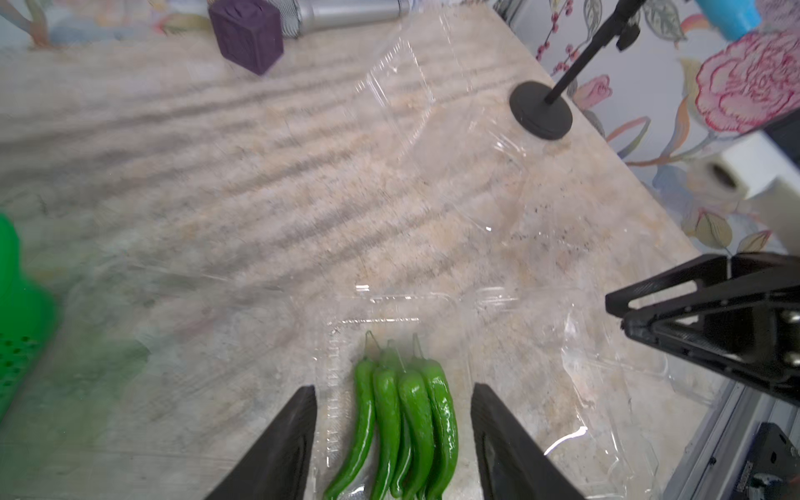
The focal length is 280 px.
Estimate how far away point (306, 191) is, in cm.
31.2
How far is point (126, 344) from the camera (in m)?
0.222
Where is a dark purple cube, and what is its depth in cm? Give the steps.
Pixel: (246, 21)
Endpoints: (217, 39), (281, 33)
Apparent size = √((281 − 217)² + (39 − 33)²) = 64 px
Physical size ≈ 7.4 cm
Depth = focal length × physical size / apparent size = 280 × 7.4 / 64 = 32.4 cm
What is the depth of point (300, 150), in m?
0.331
